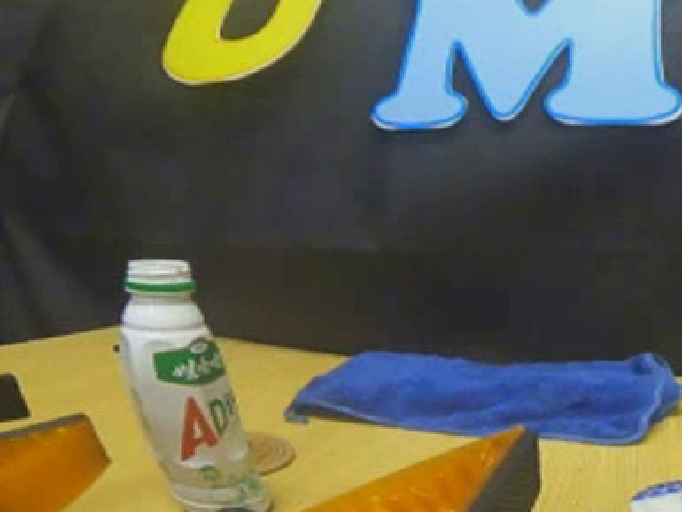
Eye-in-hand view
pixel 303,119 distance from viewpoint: 0.688 m
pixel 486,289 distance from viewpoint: 0.587 m
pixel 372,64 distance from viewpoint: 0.634 m
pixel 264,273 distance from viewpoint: 0.742 m
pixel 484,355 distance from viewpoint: 0.600 m
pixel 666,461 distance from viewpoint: 0.314 m
